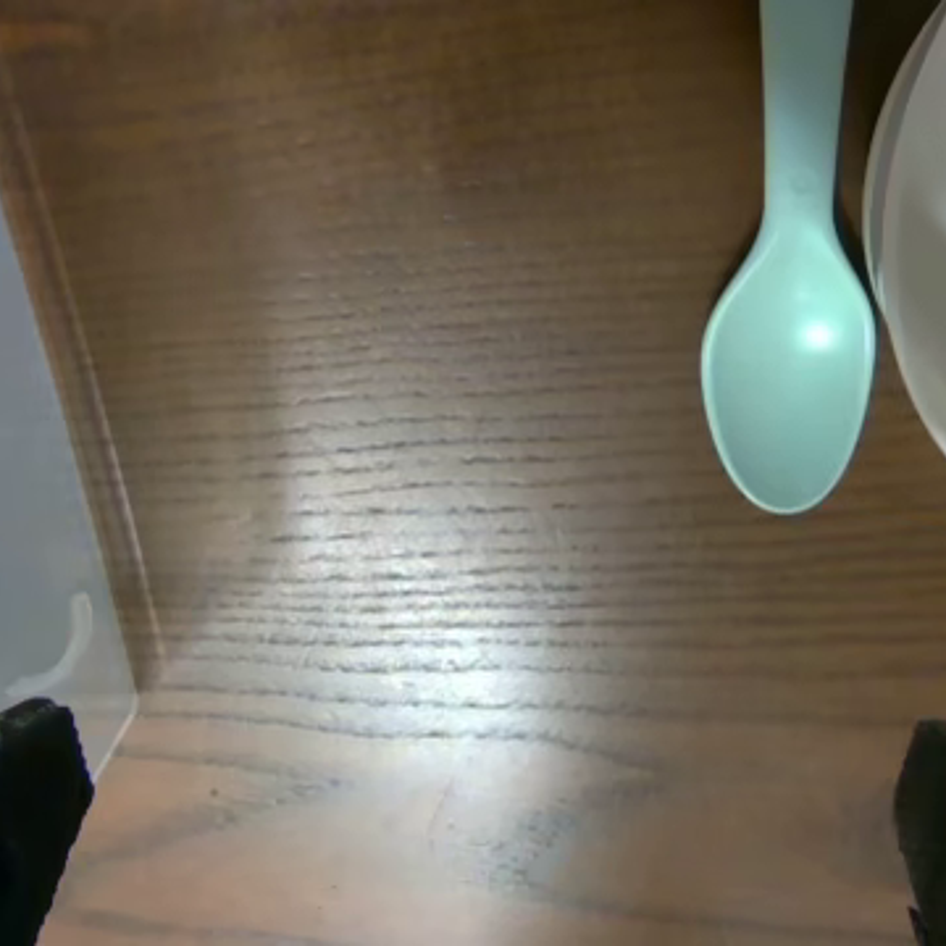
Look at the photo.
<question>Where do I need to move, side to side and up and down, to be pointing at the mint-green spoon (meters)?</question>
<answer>Move the gripper 0.060 meters right and 0.026 meters up.</answer>
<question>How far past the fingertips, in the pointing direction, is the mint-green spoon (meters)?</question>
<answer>It's 0.088 meters.</answer>
